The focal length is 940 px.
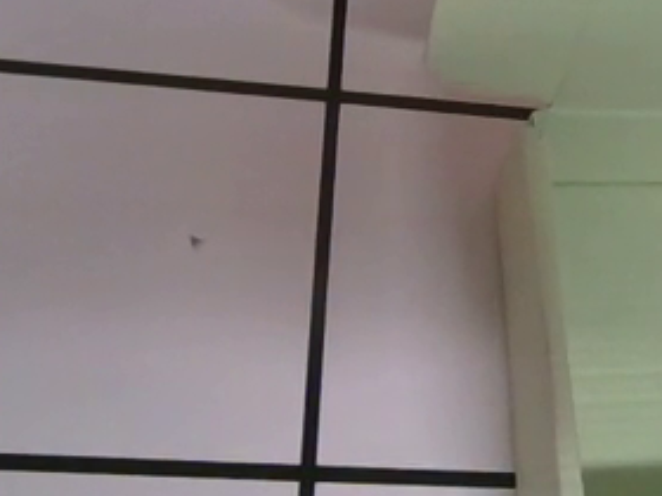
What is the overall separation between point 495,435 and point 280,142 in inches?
3.76

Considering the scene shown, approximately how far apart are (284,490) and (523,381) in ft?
0.208

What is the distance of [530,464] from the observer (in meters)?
0.219

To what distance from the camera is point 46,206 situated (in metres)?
0.246

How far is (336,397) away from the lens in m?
0.237

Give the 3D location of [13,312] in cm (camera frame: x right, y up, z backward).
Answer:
(-7.6, -1.6, -23.9)

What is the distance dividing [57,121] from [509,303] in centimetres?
12.7

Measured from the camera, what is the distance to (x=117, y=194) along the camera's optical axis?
24.8cm

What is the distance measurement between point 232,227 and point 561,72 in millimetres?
96

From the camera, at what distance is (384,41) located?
26.3 centimetres

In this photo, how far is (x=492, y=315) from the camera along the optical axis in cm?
24.4

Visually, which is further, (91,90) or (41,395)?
(91,90)

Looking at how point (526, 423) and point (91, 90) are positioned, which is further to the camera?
point (91, 90)

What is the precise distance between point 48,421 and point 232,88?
9.7 cm

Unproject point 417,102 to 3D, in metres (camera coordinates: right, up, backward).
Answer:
(0.024, 0.040, -0.258)

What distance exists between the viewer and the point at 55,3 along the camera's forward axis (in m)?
0.261

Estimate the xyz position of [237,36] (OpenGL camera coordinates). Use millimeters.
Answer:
(-25, 58, -261)

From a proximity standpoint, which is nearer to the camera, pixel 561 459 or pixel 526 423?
pixel 561 459

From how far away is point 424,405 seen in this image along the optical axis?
0.237 metres

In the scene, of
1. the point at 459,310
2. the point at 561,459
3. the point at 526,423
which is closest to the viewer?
the point at 561,459

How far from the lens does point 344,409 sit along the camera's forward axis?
23.6 centimetres

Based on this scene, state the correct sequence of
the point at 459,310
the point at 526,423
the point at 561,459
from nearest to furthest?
the point at 561,459 < the point at 526,423 < the point at 459,310

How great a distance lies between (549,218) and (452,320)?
45 millimetres
